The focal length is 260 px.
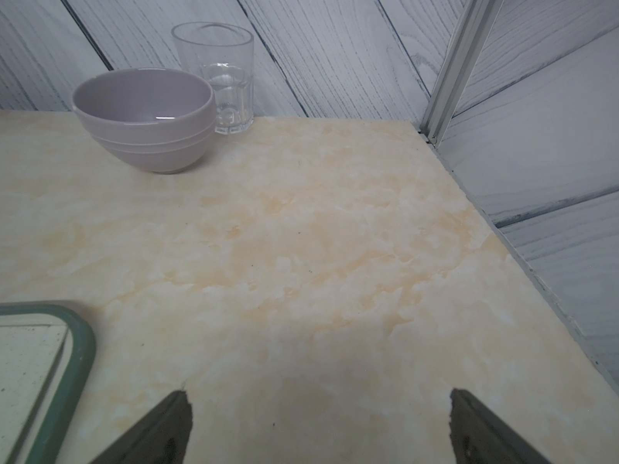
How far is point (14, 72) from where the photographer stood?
35.8 centimetres

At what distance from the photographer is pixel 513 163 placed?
0.315 m

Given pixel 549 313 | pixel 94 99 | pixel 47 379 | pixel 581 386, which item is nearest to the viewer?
pixel 47 379

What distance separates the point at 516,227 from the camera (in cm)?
31.4

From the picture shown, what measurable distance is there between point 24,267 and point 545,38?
0.525 meters

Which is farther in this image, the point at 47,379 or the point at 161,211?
the point at 161,211

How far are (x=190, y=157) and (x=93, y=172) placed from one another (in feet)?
0.324

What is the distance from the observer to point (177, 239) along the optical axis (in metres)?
0.231

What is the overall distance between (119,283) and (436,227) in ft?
0.948

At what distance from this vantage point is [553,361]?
188 millimetres

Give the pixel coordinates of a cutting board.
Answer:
(4, 382)

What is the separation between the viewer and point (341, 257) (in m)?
0.234

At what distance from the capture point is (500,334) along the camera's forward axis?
0.199 m

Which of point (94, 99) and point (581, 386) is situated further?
point (94, 99)

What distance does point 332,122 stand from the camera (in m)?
0.404

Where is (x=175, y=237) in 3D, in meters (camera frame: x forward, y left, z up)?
(0.233, 0.116, -0.005)

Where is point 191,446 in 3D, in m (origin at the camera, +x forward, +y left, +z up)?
(0.140, 0.063, -0.108)
